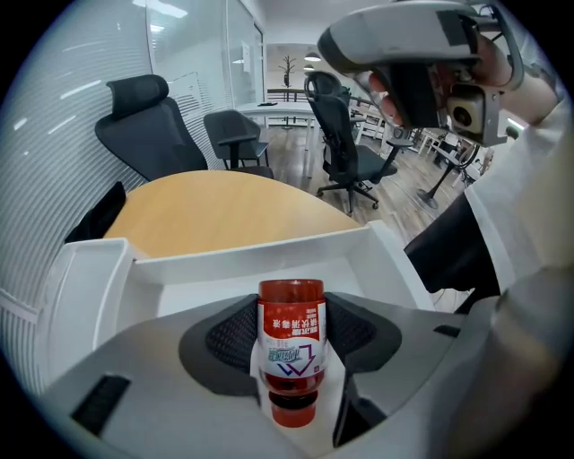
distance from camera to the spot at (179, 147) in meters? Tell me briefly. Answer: Somewhere near 0.513 meters.
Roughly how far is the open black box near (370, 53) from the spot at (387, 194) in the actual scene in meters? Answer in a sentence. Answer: I don't see the open black box anywhere in the frame.
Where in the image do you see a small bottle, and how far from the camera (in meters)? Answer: (292, 341), 0.064 meters
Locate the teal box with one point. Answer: There isn't a teal box in this view.
